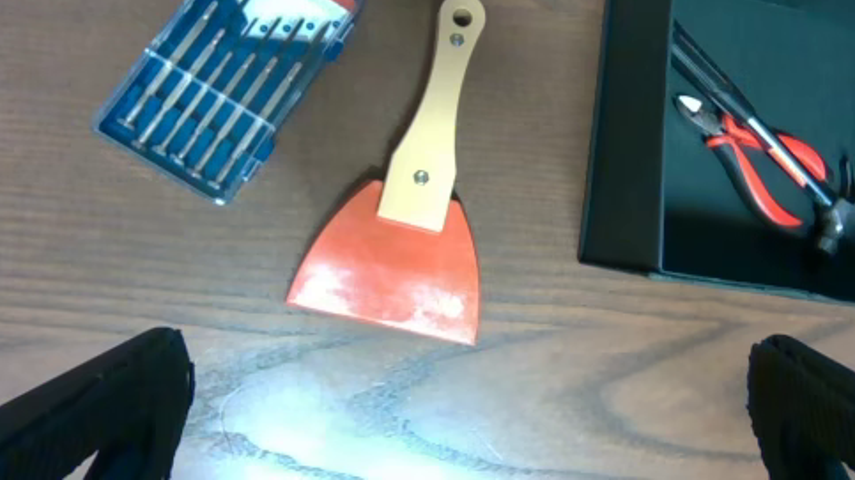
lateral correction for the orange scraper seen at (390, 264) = Left.
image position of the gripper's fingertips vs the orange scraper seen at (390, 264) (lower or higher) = Lower.
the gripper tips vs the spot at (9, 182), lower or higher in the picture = Lower.
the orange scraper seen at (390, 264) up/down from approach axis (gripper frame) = 10 centimetres down.
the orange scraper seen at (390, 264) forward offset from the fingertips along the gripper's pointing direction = 16 centimetres.
